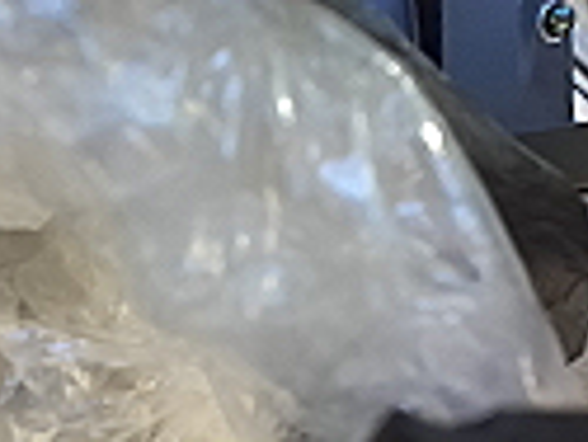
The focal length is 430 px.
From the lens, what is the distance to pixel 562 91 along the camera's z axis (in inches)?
24.57

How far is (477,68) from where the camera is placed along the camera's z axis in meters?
0.567

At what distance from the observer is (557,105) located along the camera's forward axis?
622mm

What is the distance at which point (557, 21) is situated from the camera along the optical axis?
577 mm

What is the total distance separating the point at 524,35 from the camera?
56.8cm
